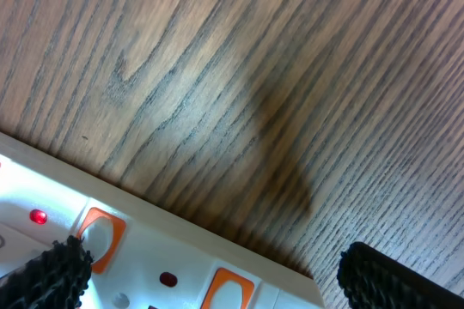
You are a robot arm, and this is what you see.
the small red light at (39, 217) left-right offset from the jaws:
Left 2.7 inches.
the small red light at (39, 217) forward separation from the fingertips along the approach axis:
0.5 inches.
